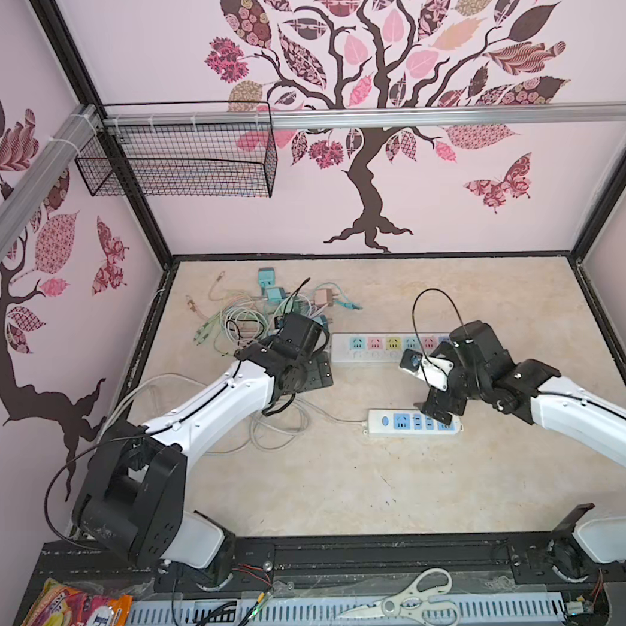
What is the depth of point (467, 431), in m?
0.91
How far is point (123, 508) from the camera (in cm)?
44.4
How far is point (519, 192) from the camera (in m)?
1.15
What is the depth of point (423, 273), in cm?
118.8
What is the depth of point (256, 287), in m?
1.17
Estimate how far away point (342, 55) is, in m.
0.87
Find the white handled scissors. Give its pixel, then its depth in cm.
(425, 599), 71.9 cm
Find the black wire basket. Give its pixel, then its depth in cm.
(220, 149), 96.8 cm
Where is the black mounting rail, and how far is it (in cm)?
(475, 564), 76.6 cm
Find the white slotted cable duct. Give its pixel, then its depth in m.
(528, 613), 0.711 m
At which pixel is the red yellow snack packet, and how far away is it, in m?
(60, 608), 0.692 m
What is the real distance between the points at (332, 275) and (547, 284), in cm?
58.5
